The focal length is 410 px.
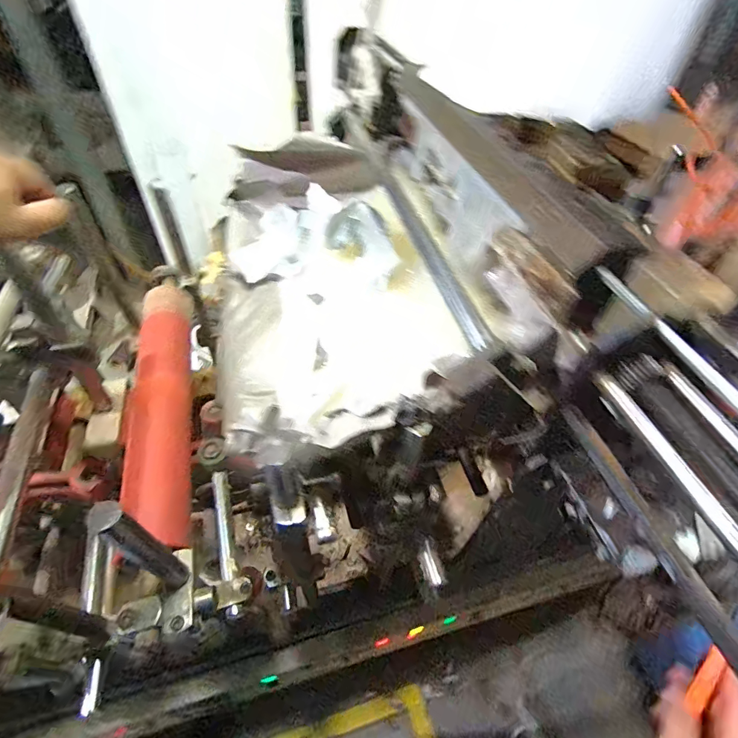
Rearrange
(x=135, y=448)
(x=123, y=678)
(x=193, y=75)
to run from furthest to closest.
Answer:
(x=193, y=75) → (x=123, y=678) → (x=135, y=448)

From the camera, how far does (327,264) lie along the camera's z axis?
557 mm

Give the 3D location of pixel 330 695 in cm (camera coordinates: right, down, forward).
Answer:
(-11.1, 94.2, 118.1)

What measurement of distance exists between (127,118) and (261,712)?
2080 millimetres

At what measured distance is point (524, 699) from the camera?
122.7cm

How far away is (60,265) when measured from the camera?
947mm

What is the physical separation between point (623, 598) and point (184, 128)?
2.393m

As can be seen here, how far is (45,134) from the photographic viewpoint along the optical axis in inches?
81.98

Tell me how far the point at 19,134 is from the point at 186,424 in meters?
2.257

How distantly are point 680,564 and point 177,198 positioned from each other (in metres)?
2.148

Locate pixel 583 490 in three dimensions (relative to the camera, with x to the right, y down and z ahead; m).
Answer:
(0.191, 0.108, 0.362)

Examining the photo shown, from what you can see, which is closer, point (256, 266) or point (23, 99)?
point (256, 266)

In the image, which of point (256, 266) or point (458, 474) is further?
point (458, 474)

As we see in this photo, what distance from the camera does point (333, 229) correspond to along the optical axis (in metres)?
0.533

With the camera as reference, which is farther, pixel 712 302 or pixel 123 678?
pixel 123 678

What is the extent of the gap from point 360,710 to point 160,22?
2460 millimetres

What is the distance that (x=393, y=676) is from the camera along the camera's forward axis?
1.248 meters

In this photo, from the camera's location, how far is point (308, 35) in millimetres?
1628

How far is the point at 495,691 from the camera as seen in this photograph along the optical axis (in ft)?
4.100

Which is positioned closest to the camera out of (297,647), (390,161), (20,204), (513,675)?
(20,204)

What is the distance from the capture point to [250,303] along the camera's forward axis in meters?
0.523

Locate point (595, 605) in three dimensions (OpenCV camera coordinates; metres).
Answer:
(0.716, 0.747, 1.288)

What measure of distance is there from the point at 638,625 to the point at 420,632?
0.752m
